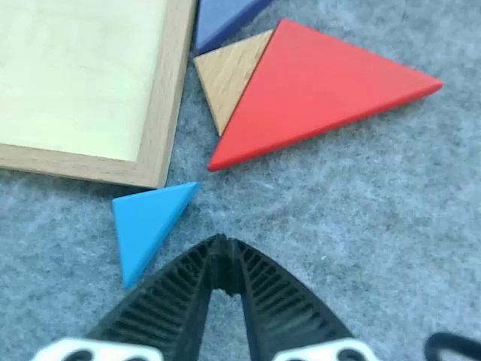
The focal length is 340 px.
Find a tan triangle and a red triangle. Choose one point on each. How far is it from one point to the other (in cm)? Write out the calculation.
Tan triangle: pixel (229, 79), depth ≈ 13.3 cm
Red triangle: pixel (316, 98), depth ≈ 12.8 cm
Difference in the image plane ≈ 3.4 cm
Depth difference = 13.3 - 12.8 = 0.5 cm
Straight-line distance = sqrt(difference in the image plane^2 + depth difference^2) = sqrt(3.4^2 + 0.5^2) = 3.4 cm
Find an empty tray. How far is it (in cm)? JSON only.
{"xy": [169, 98], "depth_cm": 13.5}
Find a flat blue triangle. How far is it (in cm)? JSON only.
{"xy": [146, 226], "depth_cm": 12.8}
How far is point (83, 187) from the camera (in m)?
0.14
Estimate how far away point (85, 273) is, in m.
0.14
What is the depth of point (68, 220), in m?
0.14
